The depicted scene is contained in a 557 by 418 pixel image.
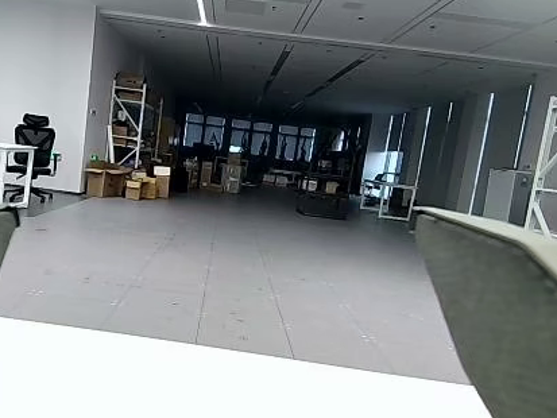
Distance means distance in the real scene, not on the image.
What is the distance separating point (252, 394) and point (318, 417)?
0.066 metres

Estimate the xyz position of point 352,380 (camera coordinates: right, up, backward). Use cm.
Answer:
(8.1, -19.3, -48.8)

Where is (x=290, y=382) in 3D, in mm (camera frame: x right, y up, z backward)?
(11, -187, -459)

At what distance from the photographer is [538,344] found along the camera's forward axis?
7.2 centimetres

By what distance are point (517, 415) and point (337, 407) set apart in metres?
0.393

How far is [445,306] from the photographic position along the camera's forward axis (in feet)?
0.307

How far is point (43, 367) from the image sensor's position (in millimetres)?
395

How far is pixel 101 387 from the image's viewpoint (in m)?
0.384

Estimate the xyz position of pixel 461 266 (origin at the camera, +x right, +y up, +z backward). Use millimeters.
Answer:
(35, -11, -86)

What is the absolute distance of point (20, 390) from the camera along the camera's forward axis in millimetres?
356

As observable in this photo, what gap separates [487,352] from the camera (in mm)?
83

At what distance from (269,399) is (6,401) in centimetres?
24.5

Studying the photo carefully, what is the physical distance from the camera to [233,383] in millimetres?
435

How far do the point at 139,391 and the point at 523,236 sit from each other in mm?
400

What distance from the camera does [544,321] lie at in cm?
7.0

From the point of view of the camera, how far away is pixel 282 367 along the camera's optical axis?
48.6 cm

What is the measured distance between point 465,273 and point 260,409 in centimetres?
37.2
